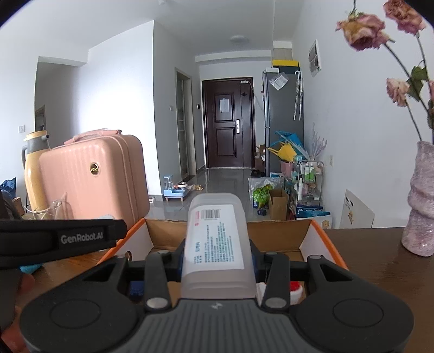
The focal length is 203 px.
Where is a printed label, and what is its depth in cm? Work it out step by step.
Pixel: (216, 239)
Endpoints: (186, 241), (238, 236)
Apparent size = sqrt((238 - 186)^2 + (241 - 236)^2) = 52 px
Real size: about 2.8 cm
Distance = focal length * real size / apparent size = 203 * 2.8 / 52 = 10.9 cm
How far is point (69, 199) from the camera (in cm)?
39.8
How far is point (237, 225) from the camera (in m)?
0.115
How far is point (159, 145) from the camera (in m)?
2.680
